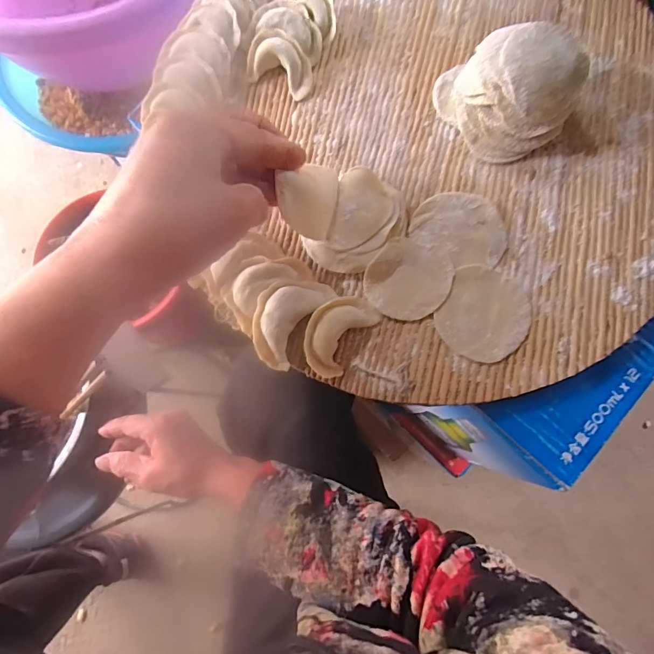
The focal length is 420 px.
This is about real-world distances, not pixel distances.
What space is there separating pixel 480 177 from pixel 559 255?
0.251ft

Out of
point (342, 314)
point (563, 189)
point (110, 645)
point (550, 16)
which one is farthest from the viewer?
point (110, 645)

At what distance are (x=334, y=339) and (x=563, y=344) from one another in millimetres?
148

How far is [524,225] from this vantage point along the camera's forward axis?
29.1cm

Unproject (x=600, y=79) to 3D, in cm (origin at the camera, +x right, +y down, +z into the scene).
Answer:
(20.1, -18.1, 30.8)

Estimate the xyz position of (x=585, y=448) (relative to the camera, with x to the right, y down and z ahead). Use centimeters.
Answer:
(16.6, 7.8, 27.0)

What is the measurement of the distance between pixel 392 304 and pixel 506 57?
6.60 inches

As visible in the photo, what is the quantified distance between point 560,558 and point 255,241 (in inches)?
38.24

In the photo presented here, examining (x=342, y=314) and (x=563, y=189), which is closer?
(x=342, y=314)

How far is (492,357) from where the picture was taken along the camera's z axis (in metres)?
0.270

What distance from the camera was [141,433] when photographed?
407 millimetres

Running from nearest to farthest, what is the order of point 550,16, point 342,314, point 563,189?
point 342,314 → point 563,189 → point 550,16

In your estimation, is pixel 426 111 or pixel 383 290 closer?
pixel 383 290

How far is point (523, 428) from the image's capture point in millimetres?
273

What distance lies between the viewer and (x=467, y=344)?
27.1 cm

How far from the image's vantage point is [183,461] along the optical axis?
38.5cm

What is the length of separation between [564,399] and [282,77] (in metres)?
0.300

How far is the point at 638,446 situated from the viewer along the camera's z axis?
0.915m

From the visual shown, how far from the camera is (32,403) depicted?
179 mm

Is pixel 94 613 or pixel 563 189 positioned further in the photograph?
pixel 94 613

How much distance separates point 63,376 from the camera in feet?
0.623

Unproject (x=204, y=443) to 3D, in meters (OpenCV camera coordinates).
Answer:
(-0.115, 0.110, 0.397)

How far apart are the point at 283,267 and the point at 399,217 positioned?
0.086 metres
